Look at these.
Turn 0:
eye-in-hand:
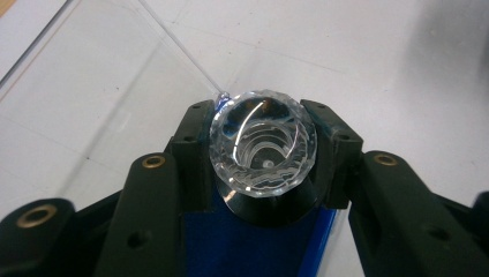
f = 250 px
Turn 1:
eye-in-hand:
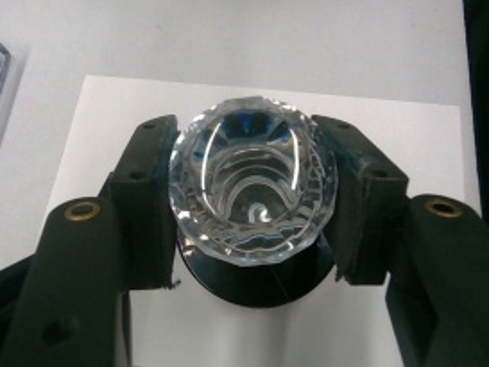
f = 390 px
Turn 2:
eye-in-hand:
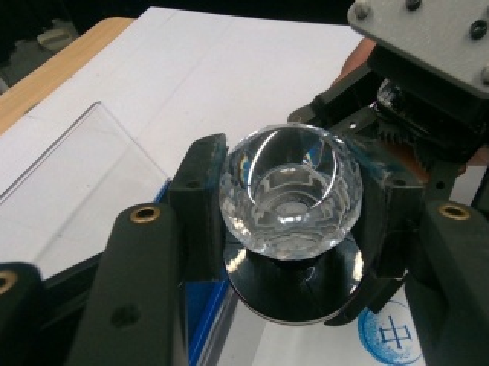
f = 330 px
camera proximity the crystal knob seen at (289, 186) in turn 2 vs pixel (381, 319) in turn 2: The crystal knob seen at (289, 186) in turn 2.
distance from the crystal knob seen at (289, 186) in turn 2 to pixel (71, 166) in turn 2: 18.1 cm.
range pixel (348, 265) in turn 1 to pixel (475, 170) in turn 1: 7.9 cm.
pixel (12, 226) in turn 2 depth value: 19.8 cm.
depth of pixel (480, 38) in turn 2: 8.8 cm.
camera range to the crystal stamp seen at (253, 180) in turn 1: 10.2 cm.
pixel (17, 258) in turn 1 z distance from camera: 13.5 cm.
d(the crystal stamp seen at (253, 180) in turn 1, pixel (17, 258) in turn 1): 9.4 cm.
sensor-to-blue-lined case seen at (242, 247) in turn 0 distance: 12.4 cm.
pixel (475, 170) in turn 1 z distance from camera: 14.0 cm.
